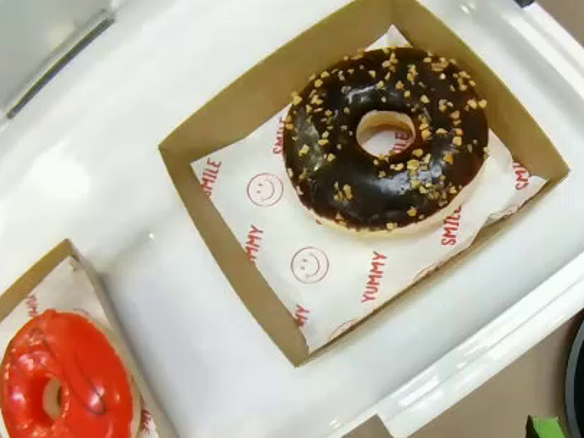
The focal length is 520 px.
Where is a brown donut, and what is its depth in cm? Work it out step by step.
Location: (360, 190)
Endpoints: (283, 149), (486, 130)
Span in pixels = sqrt((486 - 283)^2 + (149 - 130)^2) = 204 px
Physical span ≈ 8.9 cm
Depth = focal length * physical span / span in pixels = 520 * 8.9 / 204 = 22.7 cm
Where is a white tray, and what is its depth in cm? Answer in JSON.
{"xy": [72, 169], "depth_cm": 28.6}
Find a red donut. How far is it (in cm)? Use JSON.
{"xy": [66, 392], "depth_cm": 22.1}
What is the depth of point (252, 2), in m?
0.278
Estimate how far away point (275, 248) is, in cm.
24.7
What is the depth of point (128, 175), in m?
0.277
